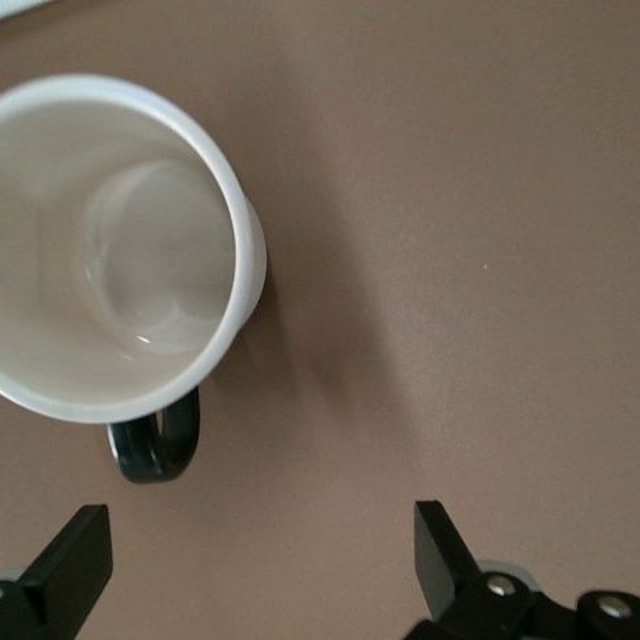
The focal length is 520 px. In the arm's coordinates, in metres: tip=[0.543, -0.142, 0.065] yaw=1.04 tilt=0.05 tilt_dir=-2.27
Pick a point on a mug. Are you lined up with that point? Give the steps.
Mug: at (88, 247)
Spot straight below the gripper: (279, 438)
Offset right in the picture ≈ -0.084 m
Offset up in the picture ≈ 0.086 m
Picture right, in the arm's axes = (cos(yaw), sin(yaw)) = (cos(1.04), sin(1.04)) = (0.506, 0.862)
Picture up, in the arm's axes = (-sin(yaw), cos(yaw)) = (-0.862, 0.506)
Move = offset right * picture right + offset up * picture up = -0.084 * (0.506, 0.862) + 0.086 * (-0.862, 0.506) = (-0.117, -0.029) m
Target = tip + move = (0.543, -0.142) + (-0.117, -0.029) = (0.426, -0.171) m
Distance to move = sqrt((-0.117)^2 + (-0.029)^2) = 0.121 m
Lined up (within 0.02 m)? 0.121 >= 0.02, so no
